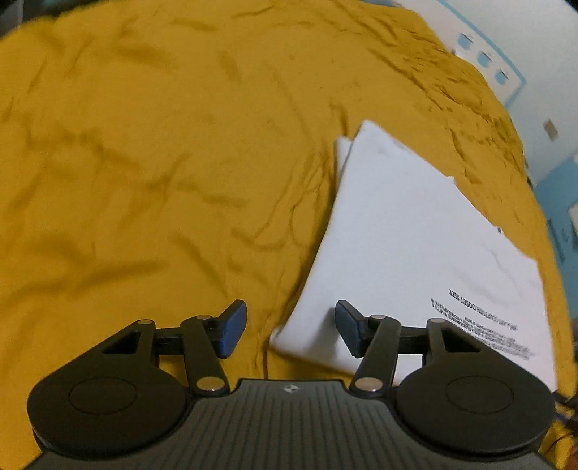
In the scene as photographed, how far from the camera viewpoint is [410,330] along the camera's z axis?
9.2 centimetres

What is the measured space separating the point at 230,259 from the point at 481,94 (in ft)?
4.71

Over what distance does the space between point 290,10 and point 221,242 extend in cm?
76.2

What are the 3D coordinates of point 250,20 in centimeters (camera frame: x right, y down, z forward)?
(-8.8, -48.2, 43.1)

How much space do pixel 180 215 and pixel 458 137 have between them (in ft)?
2.20

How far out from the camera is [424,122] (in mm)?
490

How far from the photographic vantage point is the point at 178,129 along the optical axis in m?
0.21

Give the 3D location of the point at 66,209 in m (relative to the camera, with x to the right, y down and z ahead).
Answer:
(-0.159, -0.022, 0.139)

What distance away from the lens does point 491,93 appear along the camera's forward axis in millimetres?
981

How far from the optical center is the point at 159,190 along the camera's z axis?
7.01 inches

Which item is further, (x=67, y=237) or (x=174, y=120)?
(x=174, y=120)

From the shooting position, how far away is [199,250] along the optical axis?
170 mm

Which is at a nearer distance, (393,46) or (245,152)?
(245,152)

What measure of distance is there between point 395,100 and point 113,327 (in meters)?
0.59

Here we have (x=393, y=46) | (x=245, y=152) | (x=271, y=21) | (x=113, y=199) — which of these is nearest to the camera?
(x=113, y=199)

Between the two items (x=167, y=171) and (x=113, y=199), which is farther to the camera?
(x=167, y=171)

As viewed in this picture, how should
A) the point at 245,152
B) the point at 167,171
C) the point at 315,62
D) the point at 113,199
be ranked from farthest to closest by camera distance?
1. the point at 315,62
2. the point at 245,152
3. the point at 167,171
4. the point at 113,199

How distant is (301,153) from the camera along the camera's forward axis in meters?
0.27

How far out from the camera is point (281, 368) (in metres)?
0.15

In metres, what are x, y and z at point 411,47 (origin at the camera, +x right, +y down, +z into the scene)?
(0.541, -0.872, 0.877)

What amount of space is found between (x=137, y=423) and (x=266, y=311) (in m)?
0.13

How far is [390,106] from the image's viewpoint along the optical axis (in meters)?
0.45

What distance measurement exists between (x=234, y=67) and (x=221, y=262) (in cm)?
27.9
